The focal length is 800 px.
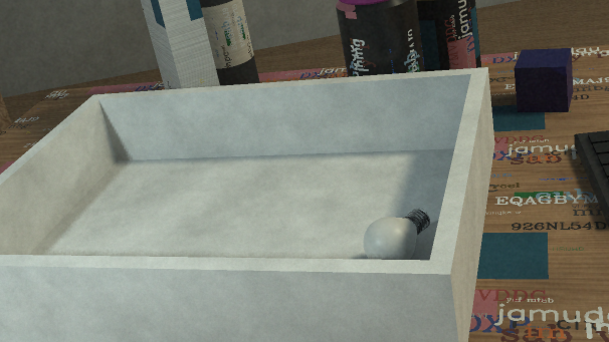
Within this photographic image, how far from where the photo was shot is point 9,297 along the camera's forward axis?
1.840 feet

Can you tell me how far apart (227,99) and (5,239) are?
9.47 inches

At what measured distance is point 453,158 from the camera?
56.6cm

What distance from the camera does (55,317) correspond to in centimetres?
55.8

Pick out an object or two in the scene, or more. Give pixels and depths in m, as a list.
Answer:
- can (447, 22): 0.807 m
- bulb (395, 236): 0.567 m
- block (544, 80): 0.756 m

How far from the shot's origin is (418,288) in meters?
0.46

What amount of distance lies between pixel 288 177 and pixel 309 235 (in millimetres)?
106

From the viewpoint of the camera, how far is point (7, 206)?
67.5 centimetres

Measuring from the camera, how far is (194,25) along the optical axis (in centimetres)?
84.5

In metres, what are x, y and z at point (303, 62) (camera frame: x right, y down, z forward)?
(-0.002, -0.395, 2.906)

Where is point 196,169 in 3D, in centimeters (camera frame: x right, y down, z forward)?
(-10.7, -0.1, 79.0)

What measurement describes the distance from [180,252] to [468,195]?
0.25 m

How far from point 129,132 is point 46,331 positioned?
297 millimetres

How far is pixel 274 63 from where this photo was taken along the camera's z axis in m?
2.95

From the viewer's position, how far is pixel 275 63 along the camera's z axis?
2952 millimetres
